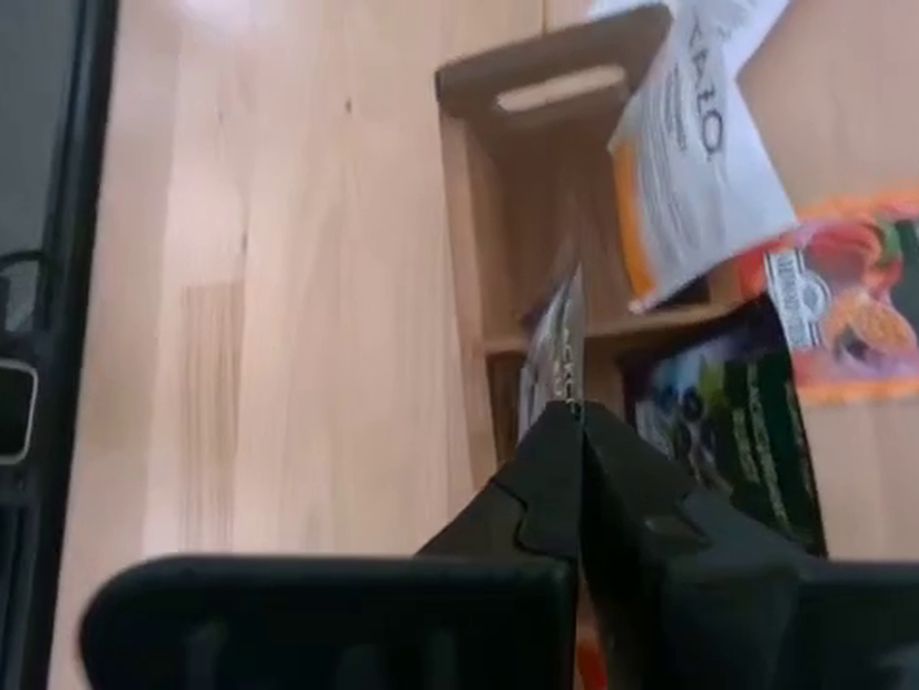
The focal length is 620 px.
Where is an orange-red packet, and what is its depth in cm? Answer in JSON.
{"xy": [883, 278], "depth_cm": 19.1}
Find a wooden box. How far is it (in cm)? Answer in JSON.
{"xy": [535, 96], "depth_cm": 19.1}
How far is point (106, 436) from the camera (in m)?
0.276
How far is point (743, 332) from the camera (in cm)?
14.9
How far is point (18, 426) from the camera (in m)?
0.266
